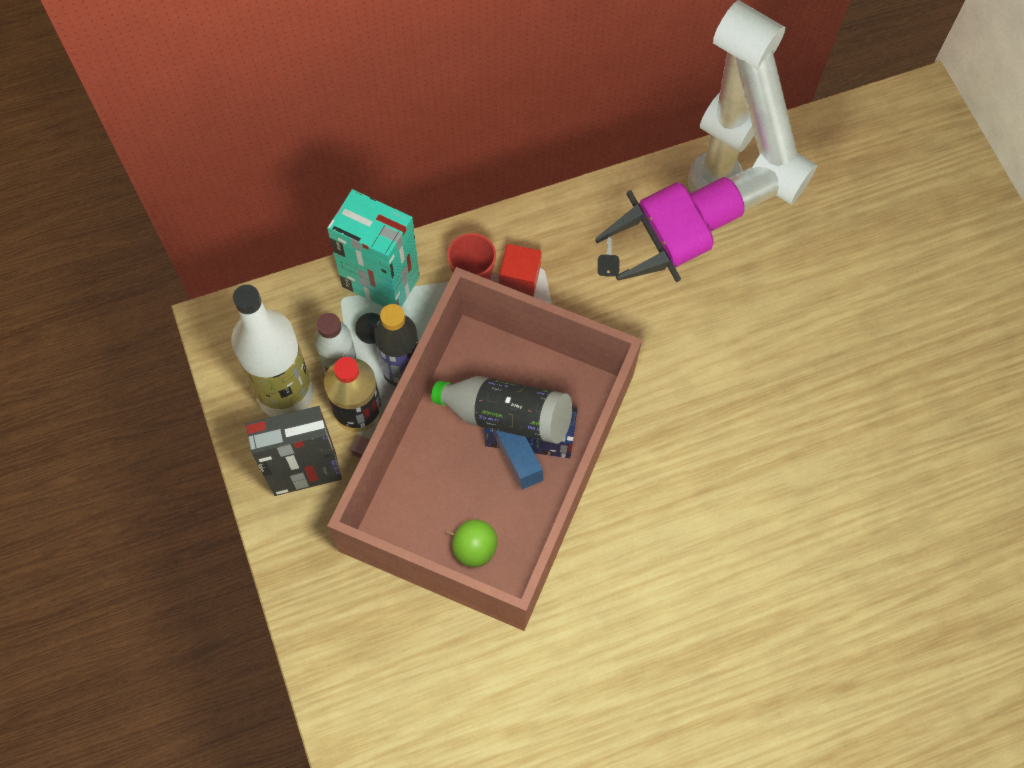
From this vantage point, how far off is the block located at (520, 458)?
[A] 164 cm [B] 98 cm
[A]
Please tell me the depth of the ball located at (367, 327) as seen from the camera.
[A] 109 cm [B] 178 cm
[B]
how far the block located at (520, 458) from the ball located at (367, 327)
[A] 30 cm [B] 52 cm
[A]
